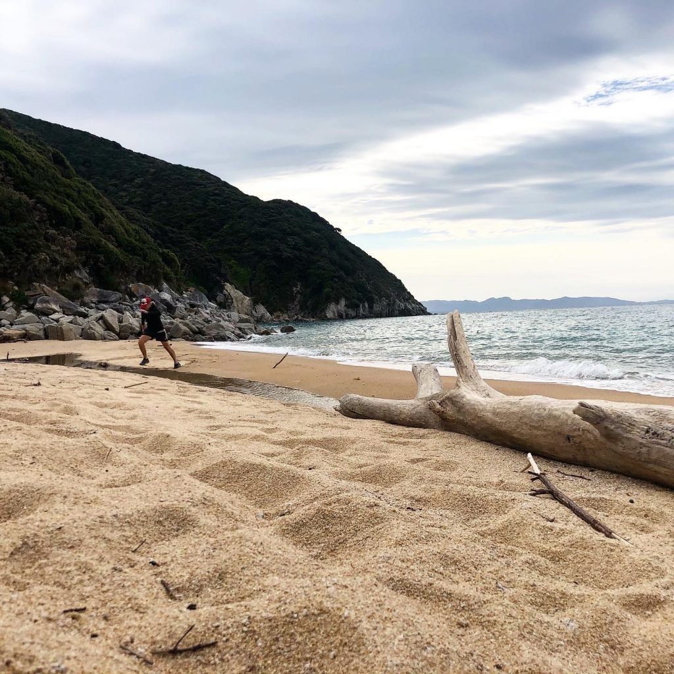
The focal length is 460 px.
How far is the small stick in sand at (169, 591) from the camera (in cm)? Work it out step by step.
Opposite edges: (161, 579), (174, 600)
True span ≈ 8.9 cm
Span in pixels = √((174 − 161)² + (600 − 579)²) = 25 px
Distance = focal length × true span / span in pixels = 460 × 8.9 / 25 = 163.8 cm
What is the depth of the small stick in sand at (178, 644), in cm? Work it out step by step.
Opposite edges: (151, 651), (217, 642)
True span ≈ 20.0 cm
Span in pixels = √((217 − 151)² + (651 − 642)²) = 67 px
Distance = focal length × true span / span in pixels = 460 × 20.0 / 67 = 137.3 cm
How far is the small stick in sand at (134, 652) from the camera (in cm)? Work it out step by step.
Opposite edges: (127, 640), (151, 665)
True span ≈ 10.0 cm
Span in pixels = √((151 − 127)² + (665 − 640)²) = 35 px
Distance = focal length × true span / span in pixels = 460 × 10.0 / 35 = 131.4 cm
